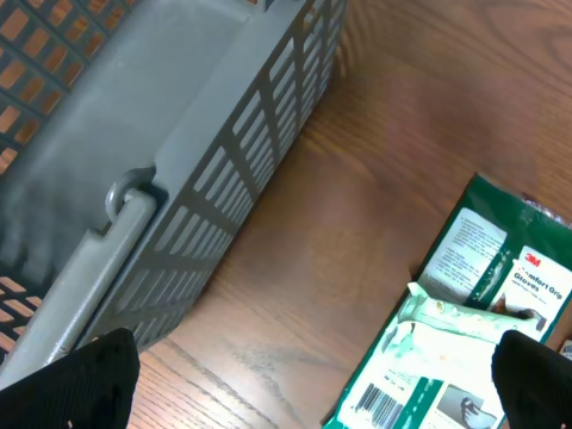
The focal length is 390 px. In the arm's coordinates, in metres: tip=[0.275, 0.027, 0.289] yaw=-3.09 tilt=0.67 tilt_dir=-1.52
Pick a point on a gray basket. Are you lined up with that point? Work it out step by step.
Gray basket: at (137, 209)
Going straight down, the gripper lands at: (310, 313)
Offset right in the image ≈ -0.060 m
Offset up in the image ≈ 0.043 m
Image right, in the arm's axes = (cos(yaw), sin(yaw)) = (cos(-3.09), sin(-3.09)) = (-0.999, -0.052)
Image up, in the arm's axes = (-sin(yaw), cos(yaw)) = (0.052, -0.999)
Move = offset right · image right + offset up · image up = -0.060 · (-0.999, -0.052) + 0.043 · (0.052, -0.999) = (0.062, -0.040) m
Target = tip + move = (0.275, 0.027) + (0.062, -0.040) = (0.337, -0.013) m
Length of the move = √(0.062² + (-0.040)²) = 0.074 m
Lined up (within 0.02 m)? 0.074 ≥ 0.02, so no
